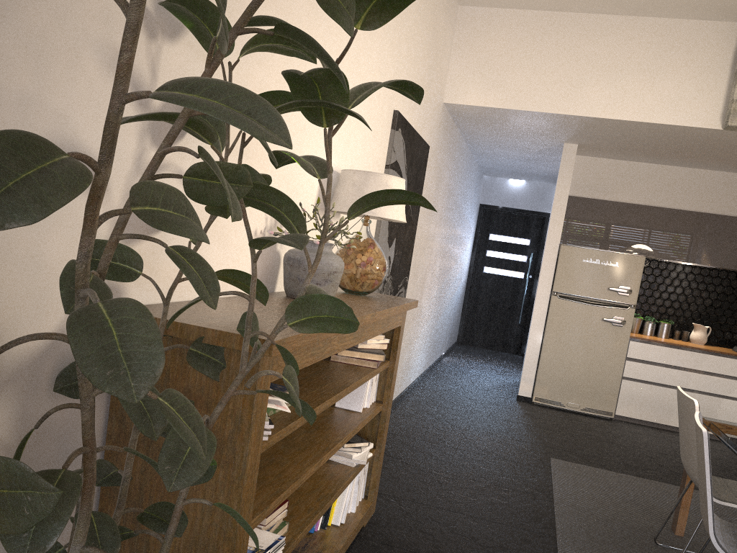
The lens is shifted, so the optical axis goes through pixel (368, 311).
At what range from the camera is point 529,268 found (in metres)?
10.0

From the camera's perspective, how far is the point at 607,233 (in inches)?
265

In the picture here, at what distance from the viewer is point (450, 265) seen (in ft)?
26.3

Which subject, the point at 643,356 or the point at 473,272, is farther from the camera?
the point at 473,272

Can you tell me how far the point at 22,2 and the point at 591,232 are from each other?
250 inches

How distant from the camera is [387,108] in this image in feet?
12.6

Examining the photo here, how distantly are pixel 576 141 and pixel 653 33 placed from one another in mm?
1370

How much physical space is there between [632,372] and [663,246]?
1352 millimetres

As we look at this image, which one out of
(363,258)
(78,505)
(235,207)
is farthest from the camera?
(363,258)

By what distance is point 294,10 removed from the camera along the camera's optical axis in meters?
2.37

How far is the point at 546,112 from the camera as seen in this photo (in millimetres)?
5375

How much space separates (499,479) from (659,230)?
12.3ft

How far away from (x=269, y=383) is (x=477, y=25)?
4.79 meters

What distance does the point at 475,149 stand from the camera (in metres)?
7.74

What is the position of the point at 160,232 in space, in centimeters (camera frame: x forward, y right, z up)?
(179, -58, 22)

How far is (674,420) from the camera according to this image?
6.47 meters

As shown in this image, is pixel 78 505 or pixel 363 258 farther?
pixel 363 258

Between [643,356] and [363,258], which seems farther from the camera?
[643,356]

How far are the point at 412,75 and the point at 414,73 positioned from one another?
0.20 ft

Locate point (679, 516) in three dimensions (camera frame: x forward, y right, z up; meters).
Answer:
(3.75, 1.83, -1.21)

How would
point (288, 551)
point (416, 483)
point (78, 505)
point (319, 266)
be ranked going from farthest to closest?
point (416, 483) > point (319, 266) > point (288, 551) > point (78, 505)

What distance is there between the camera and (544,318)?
6698 millimetres

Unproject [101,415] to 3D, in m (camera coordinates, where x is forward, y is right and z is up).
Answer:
(1.68, -0.70, -0.27)
